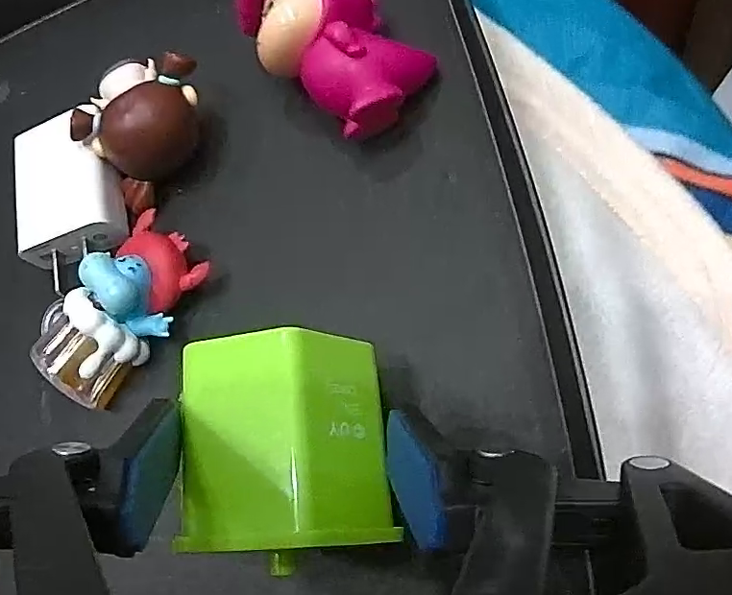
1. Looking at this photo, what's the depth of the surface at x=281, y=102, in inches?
8.6 inches.
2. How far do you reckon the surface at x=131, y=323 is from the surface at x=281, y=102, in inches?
3.3 inches.
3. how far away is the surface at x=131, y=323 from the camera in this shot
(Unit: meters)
0.197 meters.
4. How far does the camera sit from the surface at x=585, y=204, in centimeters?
18.1 centimeters.
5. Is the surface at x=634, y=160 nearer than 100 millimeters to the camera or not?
No.
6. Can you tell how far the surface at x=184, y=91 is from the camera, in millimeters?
206 millimeters.
